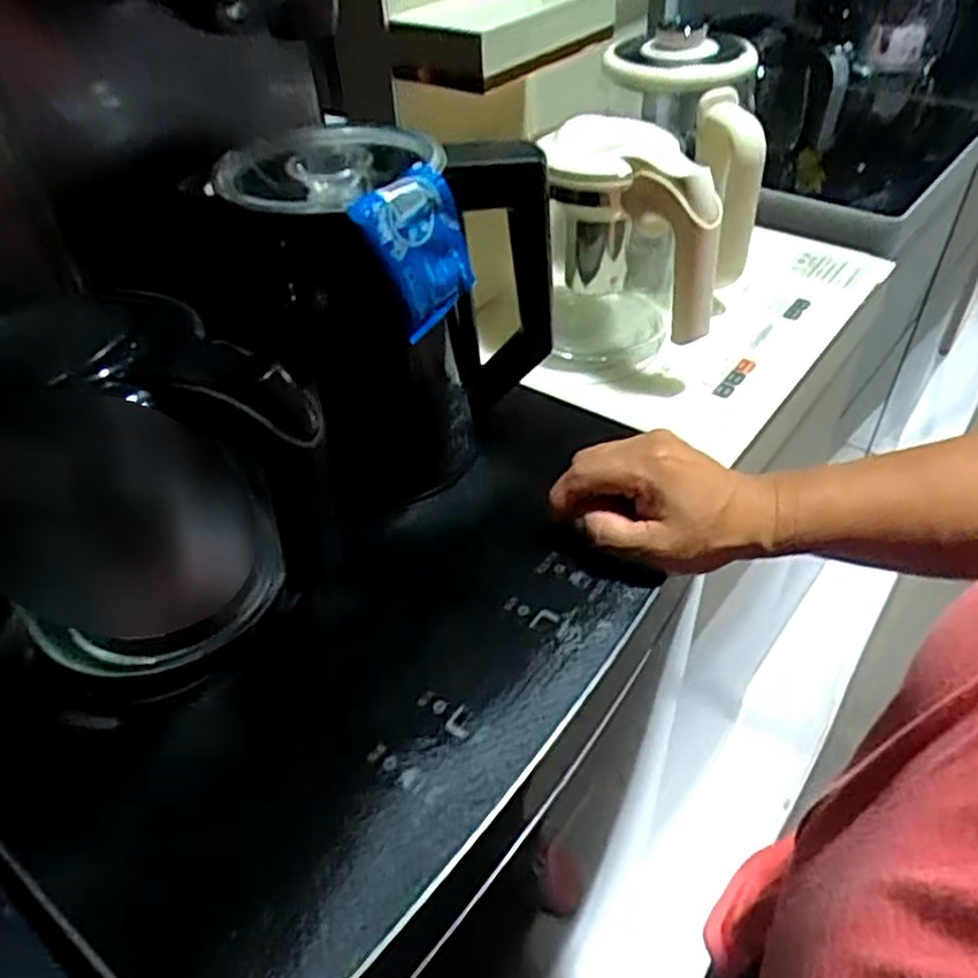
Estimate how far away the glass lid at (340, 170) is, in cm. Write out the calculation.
Opposite edges: (204, 188), (446, 157)
Real span ≈ 12.4 cm
Apparent span = √((446 − 204)² + (188 − 157)²) = 244 px
Focal length ≈ 770 px
Distance = focal length × real span ÷ apparent span = 770 × 12.4 ÷ 244 = 39.1 cm
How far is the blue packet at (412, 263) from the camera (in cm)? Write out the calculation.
Opposite edges: (378, 188), (442, 321)
Real span ≈ 7.2 cm
Apparent span = √((442 − 378)² + (321 − 188)²) = 148 px
Distance = focal length × real span ÷ apparent span = 770 × 7.2 ÷ 148 = 37.5 cm
